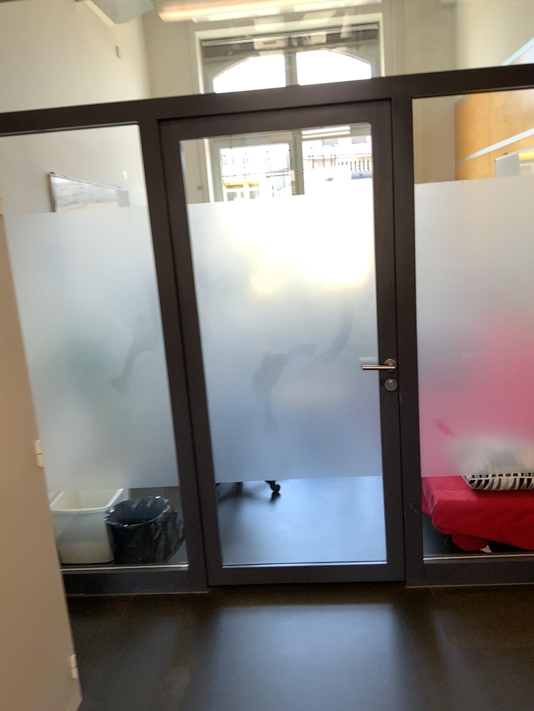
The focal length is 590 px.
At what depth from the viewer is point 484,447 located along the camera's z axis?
2555 mm

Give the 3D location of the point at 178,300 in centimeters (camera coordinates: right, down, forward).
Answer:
(-37, -20, 249)

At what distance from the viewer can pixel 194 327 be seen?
2.53 meters

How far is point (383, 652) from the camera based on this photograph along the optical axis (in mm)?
2225

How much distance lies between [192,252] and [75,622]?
5.38 ft

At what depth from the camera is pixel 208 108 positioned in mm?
2324

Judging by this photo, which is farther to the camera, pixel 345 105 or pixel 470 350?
pixel 470 350

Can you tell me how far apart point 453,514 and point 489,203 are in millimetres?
1362

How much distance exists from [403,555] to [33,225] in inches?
85.1

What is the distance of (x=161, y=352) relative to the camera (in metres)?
2.55

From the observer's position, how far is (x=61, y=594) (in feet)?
6.52

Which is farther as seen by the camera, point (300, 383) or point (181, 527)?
point (181, 527)

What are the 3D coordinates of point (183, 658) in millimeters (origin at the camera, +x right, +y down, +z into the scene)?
(-315, 1193, 2273)

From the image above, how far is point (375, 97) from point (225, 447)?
1574 mm

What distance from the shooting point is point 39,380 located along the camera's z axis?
2611 millimetres

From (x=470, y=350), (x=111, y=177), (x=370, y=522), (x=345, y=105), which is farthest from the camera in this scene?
(x=111, y=177)

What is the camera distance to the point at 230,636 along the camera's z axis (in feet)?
7.81

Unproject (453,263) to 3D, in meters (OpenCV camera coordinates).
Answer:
(0.76, -0.34, 2.39)

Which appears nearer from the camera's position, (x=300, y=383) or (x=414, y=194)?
(x=414, y=194)

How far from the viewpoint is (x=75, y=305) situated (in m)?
2.54

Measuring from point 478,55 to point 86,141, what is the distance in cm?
302

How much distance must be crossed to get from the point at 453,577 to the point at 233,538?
112 centimetres

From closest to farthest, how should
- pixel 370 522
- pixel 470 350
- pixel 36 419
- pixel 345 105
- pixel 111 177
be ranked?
pixel 345 105 < pixel 470 350 < pixel 36 419 < pixel 370 522 < pixel 111 177
